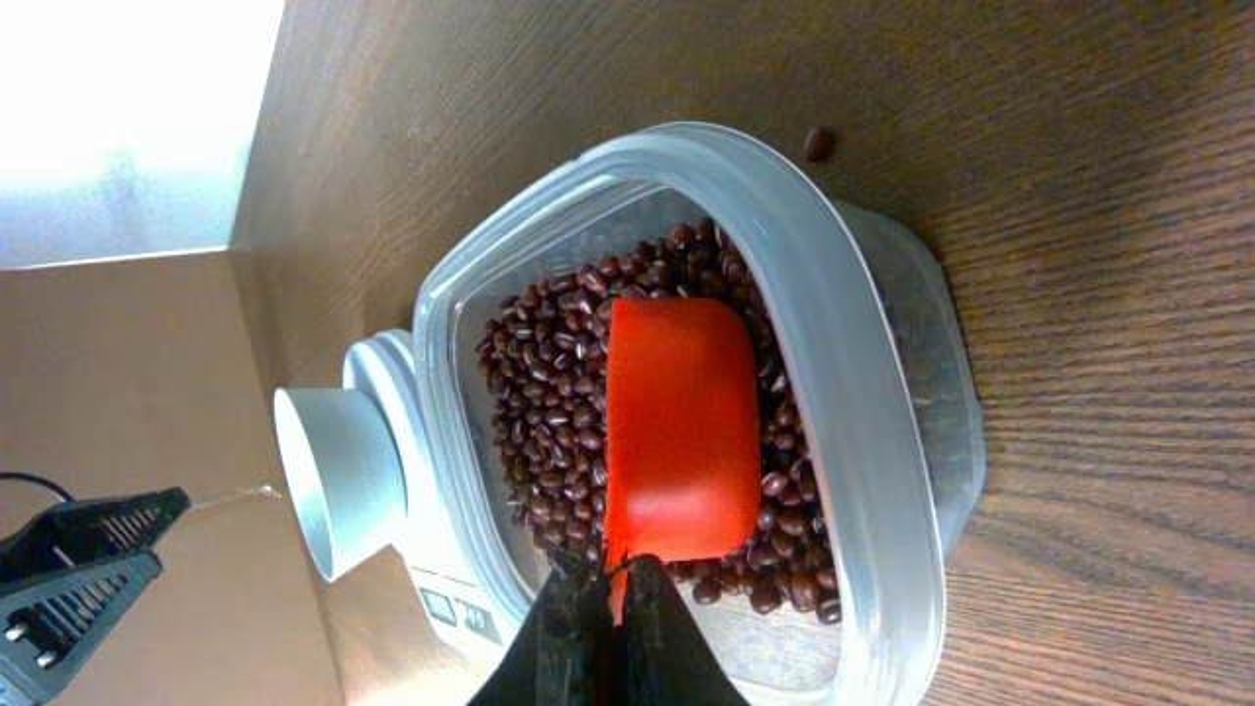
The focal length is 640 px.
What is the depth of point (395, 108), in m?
0.379
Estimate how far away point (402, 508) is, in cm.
37.5
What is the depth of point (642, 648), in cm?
6.5
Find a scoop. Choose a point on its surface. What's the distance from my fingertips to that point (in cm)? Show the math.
Where the fingertips would meet: pixel (620, 585), depth ≈ 9.5 cm
Scoop: pixel (681, 403), depth ≈ 12.2 cm
Ahead = object depth − fingertip depth = 12.2 − 9.5 = 2.7 cm
Right of the fingertips ≈ 1.2 cm
Down from the fingertips ≈ -2.5 cm
Straight-line distance = √(ahead² + right² + down²) = √(2.7² + 1.2² + (-2.5)²) = 3.9 cm
